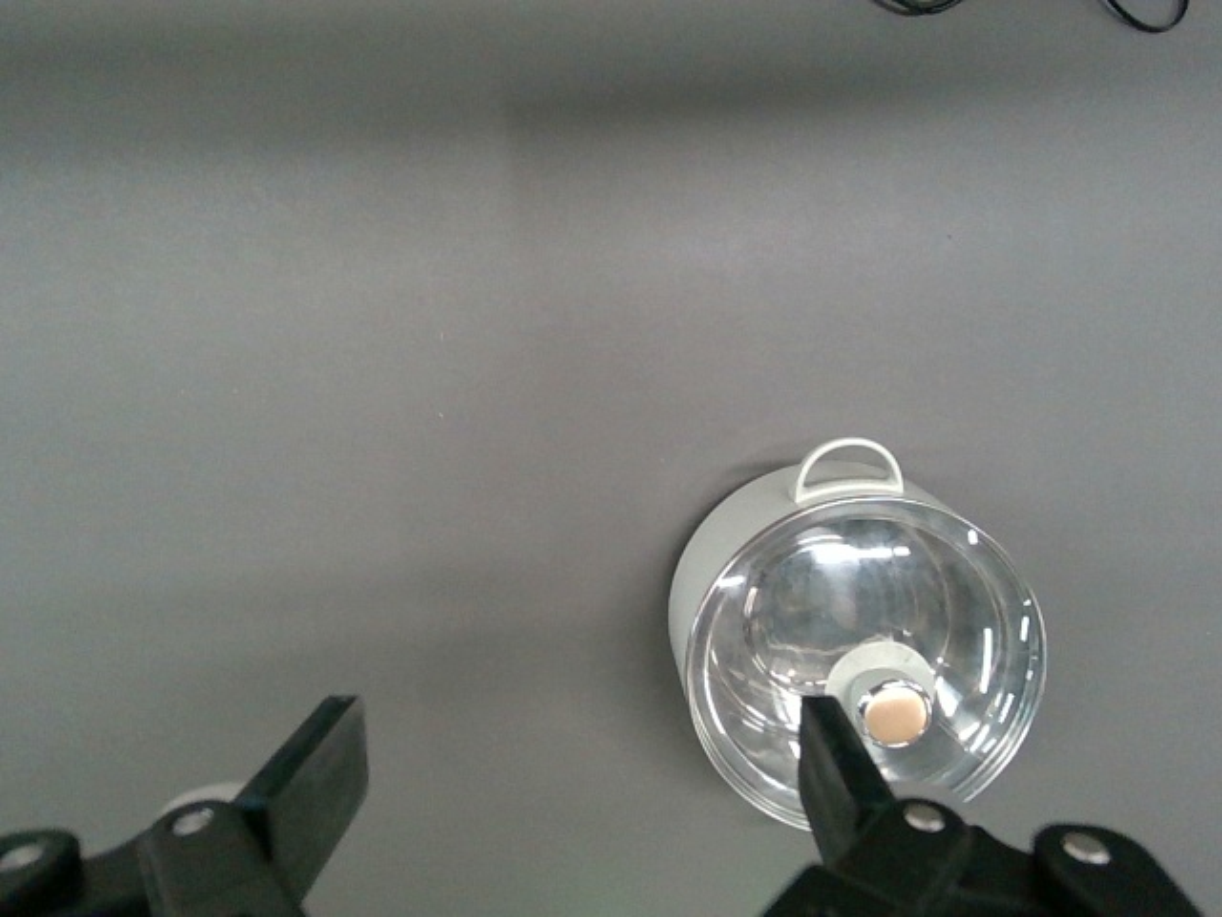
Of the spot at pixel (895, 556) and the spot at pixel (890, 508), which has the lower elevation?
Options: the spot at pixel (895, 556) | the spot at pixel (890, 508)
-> the spot at pixel (895, 556)
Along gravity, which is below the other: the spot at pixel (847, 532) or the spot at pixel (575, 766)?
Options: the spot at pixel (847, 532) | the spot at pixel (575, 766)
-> the spot at pixel (575, 766)
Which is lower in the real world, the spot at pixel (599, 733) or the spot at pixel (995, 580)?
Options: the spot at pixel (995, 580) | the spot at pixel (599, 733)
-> the spot at pixel (599, 733)
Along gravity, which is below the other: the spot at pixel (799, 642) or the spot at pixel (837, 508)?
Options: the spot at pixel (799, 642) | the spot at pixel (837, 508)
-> the spot at pixel (799, 642)
